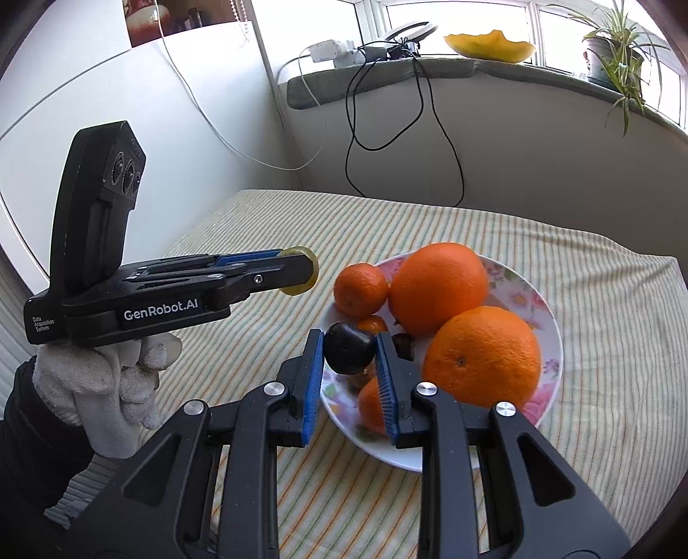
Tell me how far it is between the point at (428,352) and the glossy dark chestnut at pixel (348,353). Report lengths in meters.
0.058 m.
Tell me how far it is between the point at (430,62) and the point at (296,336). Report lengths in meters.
0.485 m.
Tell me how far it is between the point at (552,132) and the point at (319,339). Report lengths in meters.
0.504 m.
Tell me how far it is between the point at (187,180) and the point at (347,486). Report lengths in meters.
0.528 m.
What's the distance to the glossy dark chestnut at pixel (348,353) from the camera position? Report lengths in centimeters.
11.3 cm.
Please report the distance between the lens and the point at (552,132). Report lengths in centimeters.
30.9 cm.
